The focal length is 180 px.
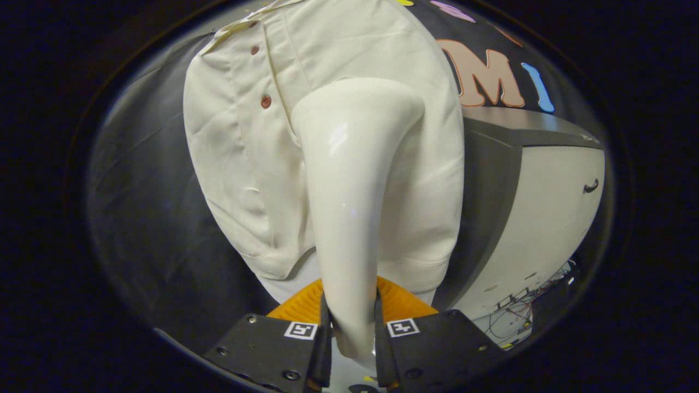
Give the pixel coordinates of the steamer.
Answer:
(349, 208)

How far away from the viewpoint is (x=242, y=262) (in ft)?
1.372

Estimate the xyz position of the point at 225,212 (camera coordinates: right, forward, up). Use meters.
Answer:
(-0.202, 0.227, -0.016)

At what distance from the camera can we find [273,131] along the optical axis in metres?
0.151

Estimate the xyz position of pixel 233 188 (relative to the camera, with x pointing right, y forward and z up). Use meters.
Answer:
(-0.164, 0.202, 0.024)

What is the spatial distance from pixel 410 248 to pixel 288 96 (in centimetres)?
21.5

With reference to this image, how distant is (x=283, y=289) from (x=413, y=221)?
0.913 feet

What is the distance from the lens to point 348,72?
11.6cm

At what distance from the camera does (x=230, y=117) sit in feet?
0.491

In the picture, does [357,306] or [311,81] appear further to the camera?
[311,81]

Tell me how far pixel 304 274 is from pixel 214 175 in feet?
0.708

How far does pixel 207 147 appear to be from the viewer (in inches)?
6.86

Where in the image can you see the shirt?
(245,164)

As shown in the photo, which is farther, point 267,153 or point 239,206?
point 239,206

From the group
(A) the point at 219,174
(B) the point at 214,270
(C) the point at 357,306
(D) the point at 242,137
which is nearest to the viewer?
(C) the point at 357,306

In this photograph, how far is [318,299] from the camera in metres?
0.102

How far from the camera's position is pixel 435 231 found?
0.537ft

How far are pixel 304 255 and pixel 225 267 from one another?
367 mm

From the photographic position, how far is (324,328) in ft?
0.233
